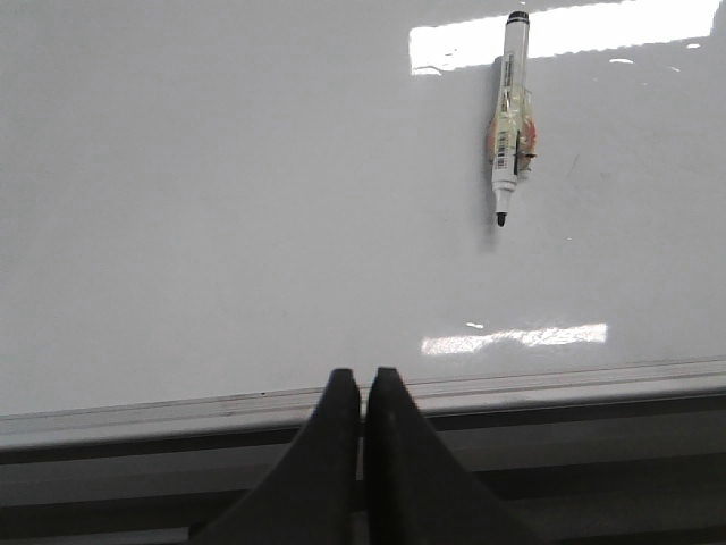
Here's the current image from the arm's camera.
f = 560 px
Tell me the distance from the viewpoint to the marker at <511, 118>. In cm, please. Digits only. 33.7
Tell me the distance from the viewpoint to pixel <547, 444>. In cm, please. Digits only. 33.6
Tell me the distance from the viewpoint to the whiteboard at <227, 192>. In cm, please. Digits only. 35.8
Tell me the distance from the viewpoint to the grey rail at <545, 386>. In cm, please. Digits only. 32.2
Tell me the distance from the viewpoint to pixel <43, 390>. In cm, please. Digits only. 33.2
Tell me the distance from the viewpoint to pixel <615, 26>. In cm, please. Digits only. 37.6
